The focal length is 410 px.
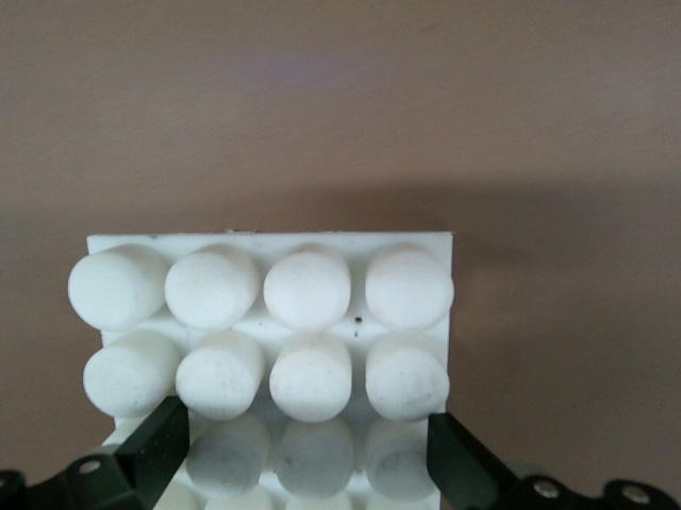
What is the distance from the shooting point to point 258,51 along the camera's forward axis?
0.137 m

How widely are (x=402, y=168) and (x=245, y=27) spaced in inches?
2.76

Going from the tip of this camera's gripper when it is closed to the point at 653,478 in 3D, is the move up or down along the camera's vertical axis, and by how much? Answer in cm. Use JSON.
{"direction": "down", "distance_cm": 2.9}

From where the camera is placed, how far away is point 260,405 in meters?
0.144

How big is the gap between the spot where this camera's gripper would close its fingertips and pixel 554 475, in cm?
10.1

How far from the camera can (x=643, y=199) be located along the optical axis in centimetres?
14.2

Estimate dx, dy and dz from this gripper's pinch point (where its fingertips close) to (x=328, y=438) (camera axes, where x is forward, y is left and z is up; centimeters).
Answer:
(-3.0, -0.6, 0.0)

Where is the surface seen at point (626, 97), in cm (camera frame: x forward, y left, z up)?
(13.5, -9.4, 5.3)

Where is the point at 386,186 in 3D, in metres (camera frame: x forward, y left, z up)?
(0.144, -0.015, 0.025)

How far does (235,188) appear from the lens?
14.6 cm

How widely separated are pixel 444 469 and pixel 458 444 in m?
0.011

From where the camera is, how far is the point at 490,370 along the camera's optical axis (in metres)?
0.157

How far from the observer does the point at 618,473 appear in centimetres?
16.4

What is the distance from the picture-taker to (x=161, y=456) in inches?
4.60

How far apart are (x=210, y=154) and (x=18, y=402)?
132mm

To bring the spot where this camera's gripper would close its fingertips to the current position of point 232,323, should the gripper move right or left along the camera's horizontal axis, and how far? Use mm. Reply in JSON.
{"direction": "left", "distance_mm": 24}

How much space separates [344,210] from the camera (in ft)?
0.482

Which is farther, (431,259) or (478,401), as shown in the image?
(478,401)

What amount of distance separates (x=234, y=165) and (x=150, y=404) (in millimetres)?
84

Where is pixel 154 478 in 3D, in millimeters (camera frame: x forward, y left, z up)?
(111, 51, -61)

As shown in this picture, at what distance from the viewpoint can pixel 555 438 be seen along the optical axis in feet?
0.532

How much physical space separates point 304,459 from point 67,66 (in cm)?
15.5

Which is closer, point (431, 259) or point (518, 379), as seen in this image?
point (431, 259)

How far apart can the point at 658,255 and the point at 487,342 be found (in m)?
0.067

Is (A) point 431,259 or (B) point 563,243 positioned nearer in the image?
(A) point 431,259
